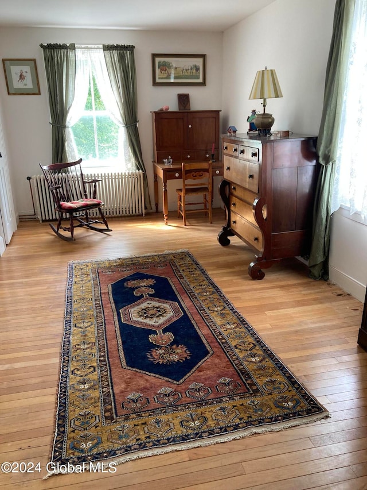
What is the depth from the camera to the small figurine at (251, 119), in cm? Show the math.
Edge pixels: (252, 109), (253, 131)
Actual size across the view ≈ 23.8 cm
Size in the image = √((253 − 252)² + (131 − 109)²) = 22 px
Focal length ≈ 390 px
Distance = focal length × actual size / size in the image = 390 × 23.8 / 22 = 421.9 cm
